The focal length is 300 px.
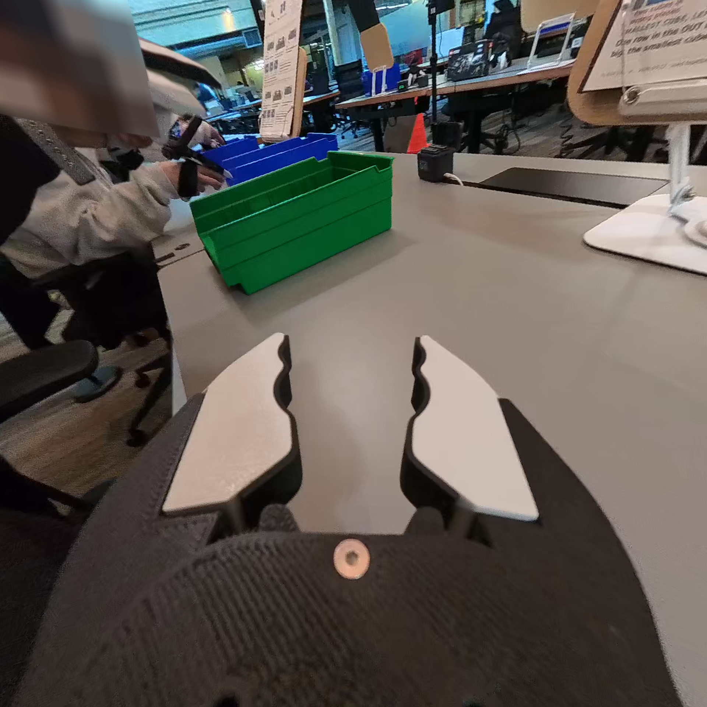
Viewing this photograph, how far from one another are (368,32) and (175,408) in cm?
293.1

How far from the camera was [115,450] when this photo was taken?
122.0 cm

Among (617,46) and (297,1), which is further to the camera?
(297,1)

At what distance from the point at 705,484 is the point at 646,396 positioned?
62 mm

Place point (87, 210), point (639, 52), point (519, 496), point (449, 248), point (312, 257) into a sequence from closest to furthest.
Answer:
point (519, 496) < point (639, 52) < point (449, 248) < point (312, 257) < point (87, 210)

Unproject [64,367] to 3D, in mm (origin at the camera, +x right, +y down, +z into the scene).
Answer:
(-308, 15, 316)

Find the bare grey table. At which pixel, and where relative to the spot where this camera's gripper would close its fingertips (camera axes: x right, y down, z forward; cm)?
[497, 306], offset (15.1, -4.2, 16.4)

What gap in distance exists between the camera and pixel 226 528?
0.205 ft

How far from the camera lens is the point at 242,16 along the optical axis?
15.803 ft

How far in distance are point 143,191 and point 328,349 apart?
695 millimetres

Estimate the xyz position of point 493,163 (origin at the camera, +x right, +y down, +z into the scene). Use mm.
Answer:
(302, -409, 638)

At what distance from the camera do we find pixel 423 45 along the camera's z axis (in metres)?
4.930

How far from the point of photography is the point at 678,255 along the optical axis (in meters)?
0.301

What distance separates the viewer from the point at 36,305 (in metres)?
0.865

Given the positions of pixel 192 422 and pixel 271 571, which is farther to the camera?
pixel 192 422

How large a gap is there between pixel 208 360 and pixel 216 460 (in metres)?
0.308

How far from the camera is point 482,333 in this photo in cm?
28.7

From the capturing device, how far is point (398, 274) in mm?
396

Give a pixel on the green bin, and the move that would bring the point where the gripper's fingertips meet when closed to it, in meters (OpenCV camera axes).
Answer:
[294,225], offset (-0.080, -0.168, 0.262)
